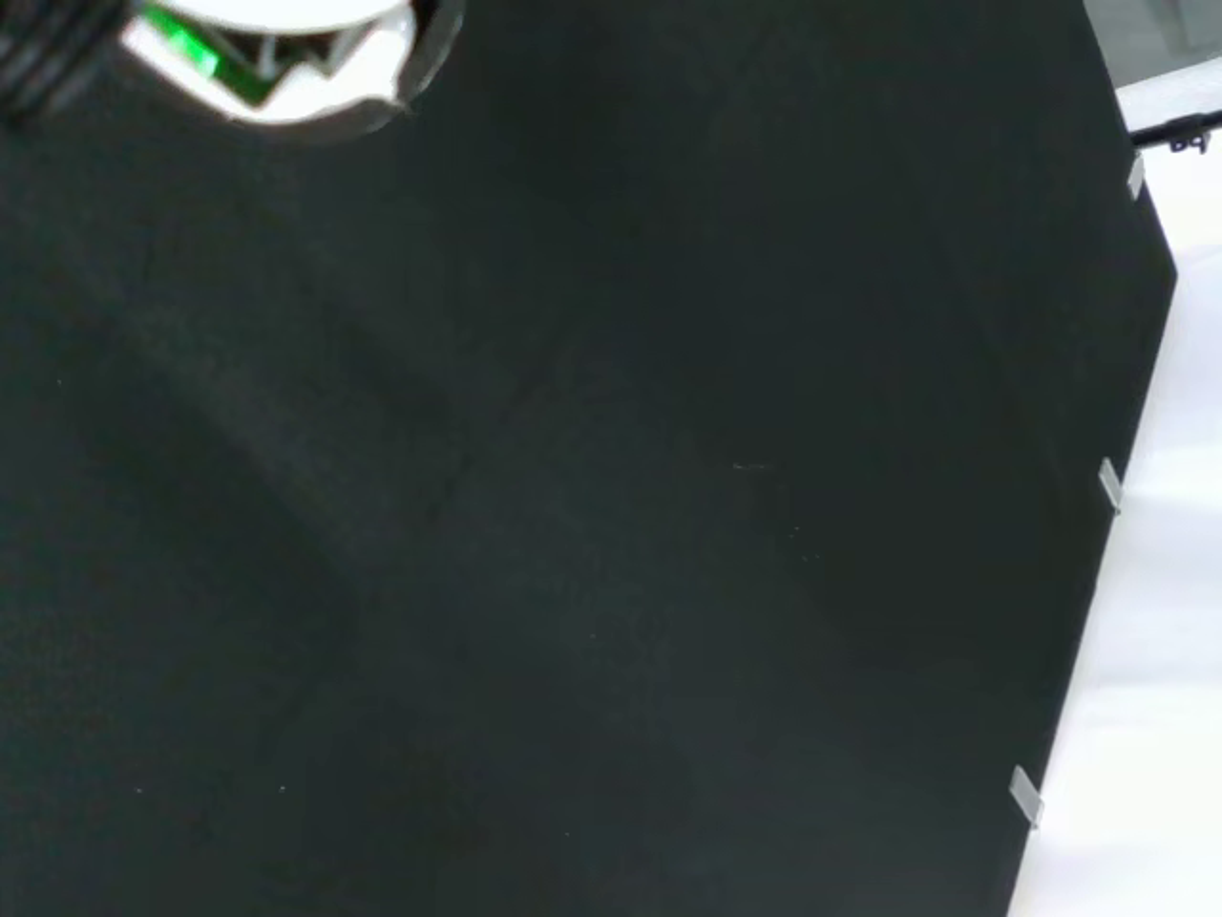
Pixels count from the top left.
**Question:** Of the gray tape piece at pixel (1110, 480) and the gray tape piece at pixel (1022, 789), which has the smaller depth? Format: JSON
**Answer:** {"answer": "gray tape piece at pixel (1022, 789)"}

